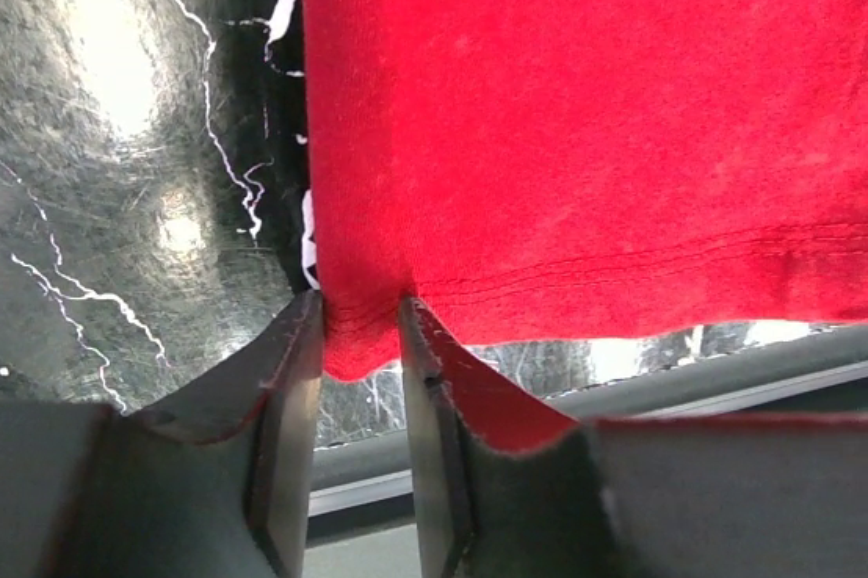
[request] how much do we shift the wrist sideways to center the fingers on the red cloth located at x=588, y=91
[reply] 1.9 in right to line up with the red cloth.
[request] What's the remaining forward stroke to the red cloth?
[reply] About 1.0 in, forward only.
